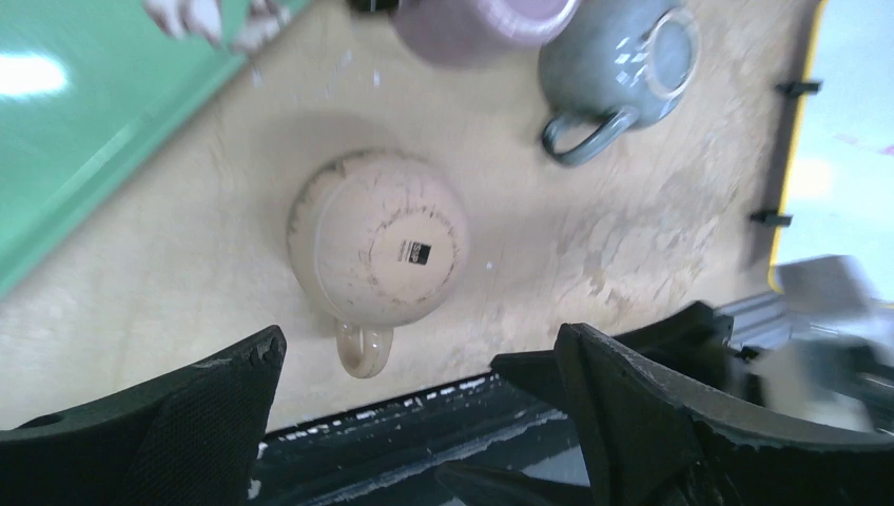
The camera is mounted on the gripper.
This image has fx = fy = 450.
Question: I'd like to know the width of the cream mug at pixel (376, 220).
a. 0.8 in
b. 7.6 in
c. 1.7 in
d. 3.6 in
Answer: d

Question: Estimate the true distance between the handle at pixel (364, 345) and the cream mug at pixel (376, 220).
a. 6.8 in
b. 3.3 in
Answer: b

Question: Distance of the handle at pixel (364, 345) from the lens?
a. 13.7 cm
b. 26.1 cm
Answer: b

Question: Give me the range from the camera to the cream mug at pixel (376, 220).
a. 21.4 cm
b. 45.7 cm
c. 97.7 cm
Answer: a

